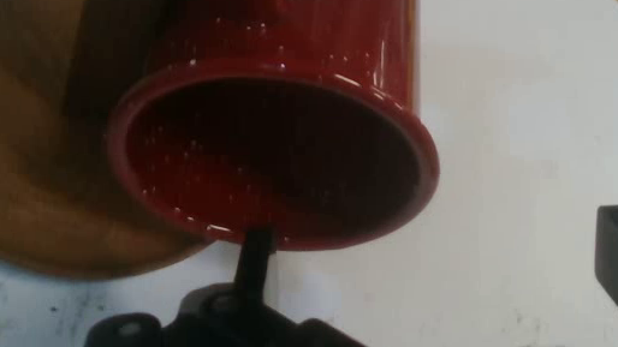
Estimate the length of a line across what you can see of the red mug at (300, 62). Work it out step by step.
Real size ≈ 7.9 cm
Endpoints: (170, 6), (415, 111)
Apparent size = sqrt((415 - 170)^2 + (111 - 6)^2) = 267 px
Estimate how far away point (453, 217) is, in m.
0.33
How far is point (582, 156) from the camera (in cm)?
37.6
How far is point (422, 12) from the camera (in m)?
0.38
